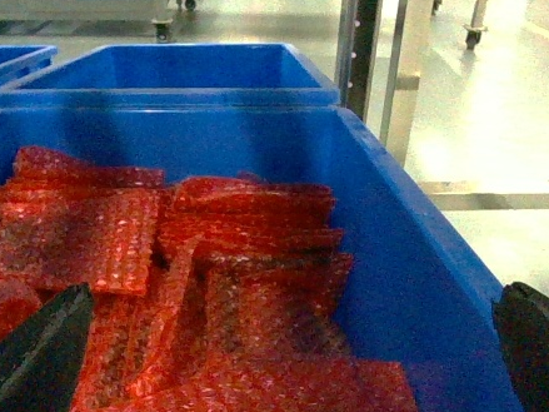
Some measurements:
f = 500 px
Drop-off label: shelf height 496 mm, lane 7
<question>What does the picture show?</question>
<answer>A blue bin holding red bubble-wrap bags is seen between dark gripper fingers, with more blue bins and metal posts behind it.</answer>
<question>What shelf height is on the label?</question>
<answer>The label gives a shelf height of 496 mm.</answer>
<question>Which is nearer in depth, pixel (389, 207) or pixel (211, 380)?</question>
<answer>Pixel (211, 380).</answer>
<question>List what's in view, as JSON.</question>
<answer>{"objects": ["blue bins", "red bubble-wrap bags", "metal posts", "caster wheels", "gripper fingers", "floor"]}</answer>
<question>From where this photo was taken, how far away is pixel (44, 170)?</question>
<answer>43.5 cm.</answer>
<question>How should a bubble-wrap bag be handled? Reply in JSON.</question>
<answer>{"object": "bubble-wrap bag", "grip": "pinch a loose edge gently", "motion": "lift slowly so neighbouring bags don't come along", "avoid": "squeezing hard enough to pop the bubbles"}</answer>
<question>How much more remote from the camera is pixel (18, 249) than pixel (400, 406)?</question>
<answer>11.1 cm.</answer>
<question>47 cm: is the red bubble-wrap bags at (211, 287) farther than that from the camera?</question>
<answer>No.</answer>
